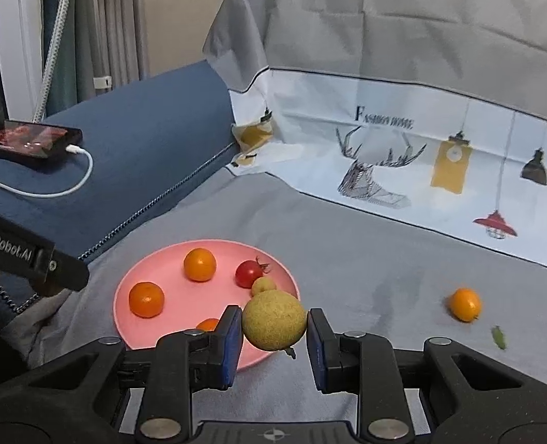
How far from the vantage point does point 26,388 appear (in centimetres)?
6.2

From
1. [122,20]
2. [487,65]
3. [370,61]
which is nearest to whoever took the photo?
[487,65]

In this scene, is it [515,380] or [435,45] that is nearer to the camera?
[515,380]

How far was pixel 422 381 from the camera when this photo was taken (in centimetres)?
8.9

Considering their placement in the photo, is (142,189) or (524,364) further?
(142,189)

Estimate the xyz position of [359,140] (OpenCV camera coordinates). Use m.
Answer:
(0.164, -0.155, 0.717)

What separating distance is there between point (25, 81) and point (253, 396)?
1.145 m

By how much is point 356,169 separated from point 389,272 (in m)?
0.255

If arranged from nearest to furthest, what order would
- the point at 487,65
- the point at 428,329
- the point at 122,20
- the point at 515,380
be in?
1. the point at 515,380
2. the point at 428,329
3. the point at 487,65
4. the point at 122,20

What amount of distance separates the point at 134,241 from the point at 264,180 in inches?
10.20

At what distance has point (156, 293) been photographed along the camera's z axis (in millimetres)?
397

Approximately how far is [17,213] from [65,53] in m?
0.664

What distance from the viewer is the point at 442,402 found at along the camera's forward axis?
7.1cm

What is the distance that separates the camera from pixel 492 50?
561 millimetres

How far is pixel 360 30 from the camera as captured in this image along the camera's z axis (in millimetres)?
652

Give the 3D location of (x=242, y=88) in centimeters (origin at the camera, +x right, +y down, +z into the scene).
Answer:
(-6.0, -25.6, 71.2)

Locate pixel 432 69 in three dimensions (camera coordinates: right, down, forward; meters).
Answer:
(0.284, -0.274, 0.614)

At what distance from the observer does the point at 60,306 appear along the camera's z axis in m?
0.385

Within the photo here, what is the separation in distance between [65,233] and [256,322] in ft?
1.144

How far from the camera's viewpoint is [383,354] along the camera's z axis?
0.087 meters

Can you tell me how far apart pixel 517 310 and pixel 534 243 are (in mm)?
179

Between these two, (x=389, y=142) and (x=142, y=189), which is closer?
(x=142, y=189)

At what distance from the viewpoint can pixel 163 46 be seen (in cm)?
106.8
